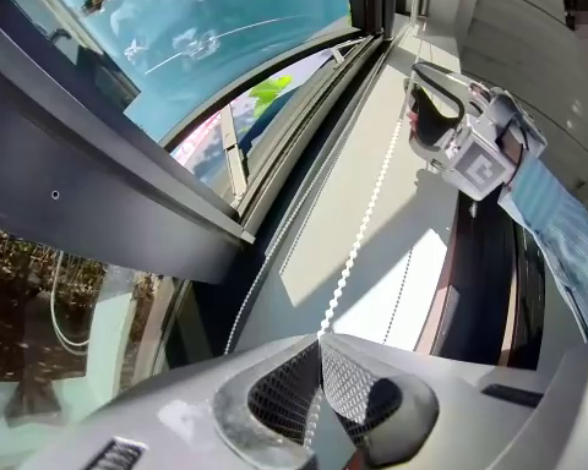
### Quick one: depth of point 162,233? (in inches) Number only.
6.2

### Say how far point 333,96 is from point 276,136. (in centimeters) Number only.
14.7

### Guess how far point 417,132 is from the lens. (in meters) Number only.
0.188

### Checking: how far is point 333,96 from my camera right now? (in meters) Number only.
0.317

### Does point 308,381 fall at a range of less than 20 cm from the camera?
yes

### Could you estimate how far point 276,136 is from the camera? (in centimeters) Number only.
31.5

